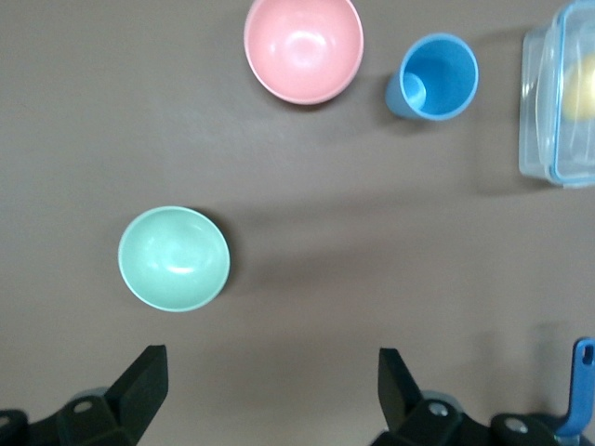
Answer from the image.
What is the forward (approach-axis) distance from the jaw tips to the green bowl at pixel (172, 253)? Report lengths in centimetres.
32.6 cm

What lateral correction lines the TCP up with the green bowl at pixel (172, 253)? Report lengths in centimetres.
left 15.9 cm

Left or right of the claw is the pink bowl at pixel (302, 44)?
right

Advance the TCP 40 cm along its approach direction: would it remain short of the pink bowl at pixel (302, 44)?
no

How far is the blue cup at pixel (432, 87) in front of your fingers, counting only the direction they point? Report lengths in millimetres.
316 mm

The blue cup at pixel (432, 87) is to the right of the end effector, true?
yes

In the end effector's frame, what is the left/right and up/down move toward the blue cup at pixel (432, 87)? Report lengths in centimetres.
right 18.4 cm / up 19.9 cm

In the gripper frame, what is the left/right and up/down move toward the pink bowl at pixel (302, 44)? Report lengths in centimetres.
right 1.7 cm / up 25.0 cm

